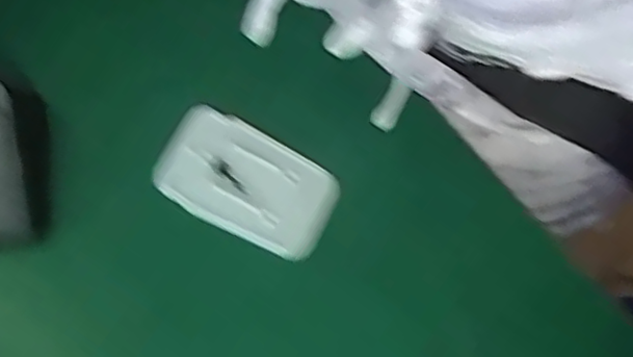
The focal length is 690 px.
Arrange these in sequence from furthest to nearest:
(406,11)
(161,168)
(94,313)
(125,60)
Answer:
(125,60), (94,313), (161,168), (406,11)

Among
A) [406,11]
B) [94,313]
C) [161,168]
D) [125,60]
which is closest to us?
[406,11]

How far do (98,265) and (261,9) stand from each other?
0.19 metres

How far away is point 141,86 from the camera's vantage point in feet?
1.20

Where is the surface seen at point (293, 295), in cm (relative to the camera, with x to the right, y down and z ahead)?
(-1.3, 6.1, 36.4)

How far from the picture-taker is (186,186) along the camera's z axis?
29.1cm

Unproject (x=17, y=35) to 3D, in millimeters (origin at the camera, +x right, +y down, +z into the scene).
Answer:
(-150, -71, 325)

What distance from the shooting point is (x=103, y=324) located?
328 millimetres

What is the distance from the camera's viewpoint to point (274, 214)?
29.3 centimetres

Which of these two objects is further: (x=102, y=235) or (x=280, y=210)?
(x=102, y=235)

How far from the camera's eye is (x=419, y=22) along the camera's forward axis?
0.609ft

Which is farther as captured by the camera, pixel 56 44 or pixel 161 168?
pixel 56 44

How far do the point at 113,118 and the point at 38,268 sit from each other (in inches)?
3.42

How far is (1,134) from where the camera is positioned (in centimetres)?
25.2

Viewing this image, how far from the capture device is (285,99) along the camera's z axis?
38.2cm

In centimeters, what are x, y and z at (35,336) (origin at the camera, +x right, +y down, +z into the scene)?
(-13.2, 7.5, 31.1)

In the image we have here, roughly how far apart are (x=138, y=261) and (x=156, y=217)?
2.5 centimetres

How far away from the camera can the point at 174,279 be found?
0.35 m

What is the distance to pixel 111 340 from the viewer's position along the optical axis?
0.33 m

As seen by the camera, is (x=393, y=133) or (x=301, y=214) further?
(x=393, y=133)

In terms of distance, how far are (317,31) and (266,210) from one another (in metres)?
0.13

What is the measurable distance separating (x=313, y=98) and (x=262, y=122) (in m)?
0.03

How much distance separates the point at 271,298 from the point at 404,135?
0.370ft
